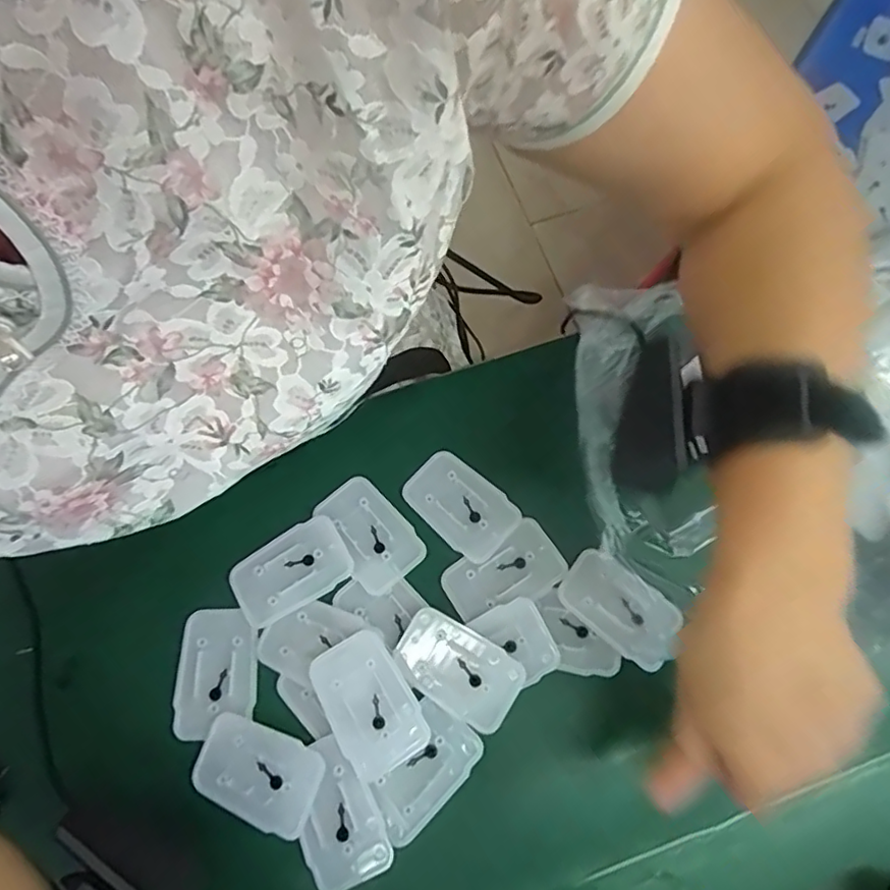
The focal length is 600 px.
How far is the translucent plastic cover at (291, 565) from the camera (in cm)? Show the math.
Edges: (237, 601), (344, 542)
True size ≈ 7.3 cm
Apparent size = √((344 − 237)² + (601 − 542)²) = 122 px
Distance from the camera = focal length × true size / apparent size = 600 × 7.3 / 122 = 35.9 cm
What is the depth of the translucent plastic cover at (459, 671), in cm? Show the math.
Edges: (403, 633), (513, 704)
True size ≈ 7.4 cm
Apparent size = √((513 − 403)² + (704 − 633)²) = 131 px
Distance from the camera = focal length × true size / apparent size = 600 × 7.4 / 131 = 33.9 cm
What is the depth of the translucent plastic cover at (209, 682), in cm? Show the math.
Edges: (208, 609), (203, 741)
True size ≈ 7.6 cm
Apparent size = √((208 − 203)² + (741 − 609)²) = 132 px
Distance from the camera = focal length × true size / apparent size = 600 × 7.6 / 132 = 34.5 cm
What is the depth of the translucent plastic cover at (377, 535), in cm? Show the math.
Edges: (331, 493), (403, 578)
True size ≈ 6.8 cm
Apparent size = √((403 − 331)² + (578 − 493)²) = 111 px
Distance from the camera = focal length × true size / apparent size = 600 × 6.8 / 111 = 36.8 cm
